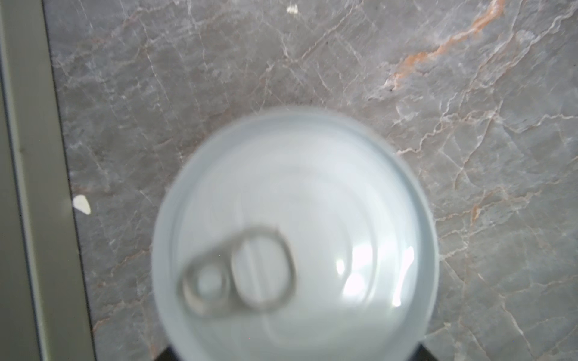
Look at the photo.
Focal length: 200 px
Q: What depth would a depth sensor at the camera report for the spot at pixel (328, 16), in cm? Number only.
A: 12.1
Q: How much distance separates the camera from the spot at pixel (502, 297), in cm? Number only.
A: 11.3
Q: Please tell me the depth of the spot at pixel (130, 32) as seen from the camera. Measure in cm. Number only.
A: 12.2
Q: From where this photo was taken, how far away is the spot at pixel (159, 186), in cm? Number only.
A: 11.9
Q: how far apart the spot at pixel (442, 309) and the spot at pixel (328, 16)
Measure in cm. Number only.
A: 17.0
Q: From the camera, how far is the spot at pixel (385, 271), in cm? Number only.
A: 11.2
